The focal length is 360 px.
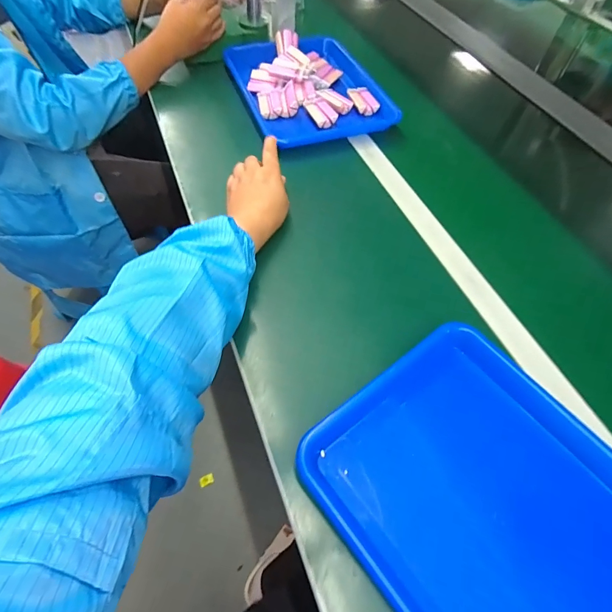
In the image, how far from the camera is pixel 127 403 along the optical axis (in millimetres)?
226

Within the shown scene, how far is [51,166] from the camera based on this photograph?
740mm

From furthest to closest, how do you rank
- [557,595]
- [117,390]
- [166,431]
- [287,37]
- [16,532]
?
[287,37] > [557,595] > [166,431] > [117,390] > [16,532]

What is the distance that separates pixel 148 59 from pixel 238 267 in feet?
1.784

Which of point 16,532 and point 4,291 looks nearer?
point 16,532

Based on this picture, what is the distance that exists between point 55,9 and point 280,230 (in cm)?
82.5

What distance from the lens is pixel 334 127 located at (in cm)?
64.3

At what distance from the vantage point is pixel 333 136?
2.059 ft

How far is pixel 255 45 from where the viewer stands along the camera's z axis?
79.4 centimetres

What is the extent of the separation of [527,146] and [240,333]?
1.721 metres

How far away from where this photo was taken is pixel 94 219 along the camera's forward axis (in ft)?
2.703

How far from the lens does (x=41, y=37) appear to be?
797 mm

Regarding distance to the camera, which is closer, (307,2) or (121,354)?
(121,354)

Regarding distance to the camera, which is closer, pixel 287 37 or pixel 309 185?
pixel 309 185

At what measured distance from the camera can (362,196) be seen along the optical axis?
1.865 feet

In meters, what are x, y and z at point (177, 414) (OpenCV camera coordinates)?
(-0.097, 0.081, 0.273)

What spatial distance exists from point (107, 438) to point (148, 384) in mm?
56

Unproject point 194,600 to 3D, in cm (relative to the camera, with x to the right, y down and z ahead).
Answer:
(-25.4, 67.3, 83.4)

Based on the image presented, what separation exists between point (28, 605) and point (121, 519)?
5.2 cm

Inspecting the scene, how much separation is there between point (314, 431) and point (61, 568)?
21.9 centimetres

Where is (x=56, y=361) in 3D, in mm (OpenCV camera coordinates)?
(-168, 37, 245)

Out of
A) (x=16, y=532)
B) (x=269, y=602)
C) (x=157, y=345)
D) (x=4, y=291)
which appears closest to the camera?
(x=16, y=532)

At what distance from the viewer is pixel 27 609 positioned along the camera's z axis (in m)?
0.146
